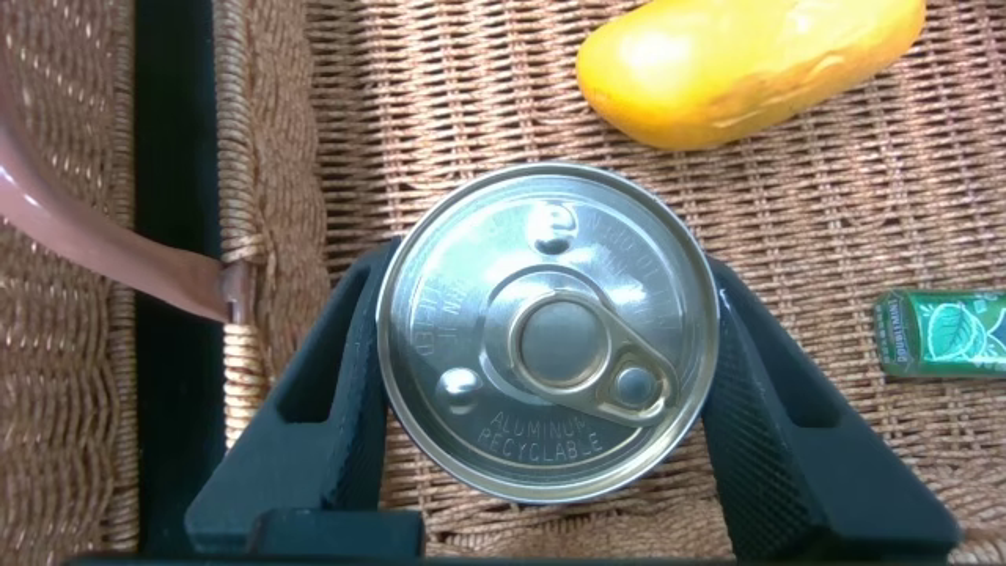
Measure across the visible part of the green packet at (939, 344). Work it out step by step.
Real size: about 3.0 cm
Endpoints: (939, 291), (939, 378)
Apparent size = 378 - 291 = 87 px
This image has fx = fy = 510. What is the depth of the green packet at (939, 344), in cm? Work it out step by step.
Distance from the camera = focal length * real size / apparent size = 510 * 3.0 / 87 = 17.6 cm
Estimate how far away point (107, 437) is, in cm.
17.8
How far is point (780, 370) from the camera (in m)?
0.094
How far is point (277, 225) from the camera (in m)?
0.154
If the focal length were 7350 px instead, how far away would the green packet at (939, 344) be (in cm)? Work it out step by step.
Distance from the camera = focal length * real size / apparent size = 7350 * 3.0 / 87 = 253.4 cm
